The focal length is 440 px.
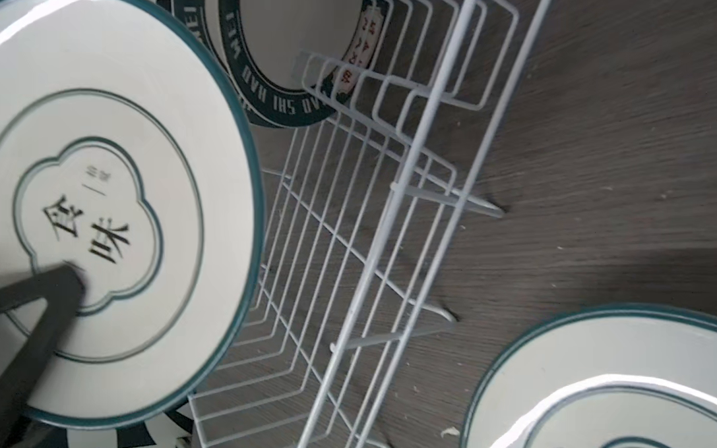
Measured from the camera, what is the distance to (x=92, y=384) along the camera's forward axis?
0.194 metres

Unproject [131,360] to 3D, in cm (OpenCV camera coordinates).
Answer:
(-10.2, 5.7, 19.3)

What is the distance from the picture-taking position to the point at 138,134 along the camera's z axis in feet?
0.589

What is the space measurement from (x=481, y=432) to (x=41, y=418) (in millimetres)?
208

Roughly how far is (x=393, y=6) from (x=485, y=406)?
31.4cm

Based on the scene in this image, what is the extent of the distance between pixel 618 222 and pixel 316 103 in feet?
0.815

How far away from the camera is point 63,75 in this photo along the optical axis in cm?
17.9

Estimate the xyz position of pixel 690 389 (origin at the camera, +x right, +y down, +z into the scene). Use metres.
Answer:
(0.119, 0.056, 0.169)

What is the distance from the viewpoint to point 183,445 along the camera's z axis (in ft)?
2.305

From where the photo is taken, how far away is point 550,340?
8.09 inches

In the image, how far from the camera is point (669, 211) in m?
0.213

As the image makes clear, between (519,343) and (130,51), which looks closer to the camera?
(130,51)

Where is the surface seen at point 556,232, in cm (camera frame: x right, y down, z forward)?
(10.9, 0.5, 25.3)

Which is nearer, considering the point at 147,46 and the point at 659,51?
the point at 147,46

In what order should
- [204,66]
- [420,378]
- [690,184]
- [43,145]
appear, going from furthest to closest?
[420,378], [690,184], [43,145], [204,66]

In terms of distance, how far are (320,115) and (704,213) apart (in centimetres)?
28.2

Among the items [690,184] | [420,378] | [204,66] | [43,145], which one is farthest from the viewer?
[420,378]

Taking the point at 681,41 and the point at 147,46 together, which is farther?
the point at 681,41

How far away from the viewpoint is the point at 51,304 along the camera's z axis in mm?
189

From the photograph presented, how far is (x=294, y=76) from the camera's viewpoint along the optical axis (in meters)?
0.355

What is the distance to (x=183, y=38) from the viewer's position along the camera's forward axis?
0.166 metres

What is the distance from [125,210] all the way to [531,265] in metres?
0.216
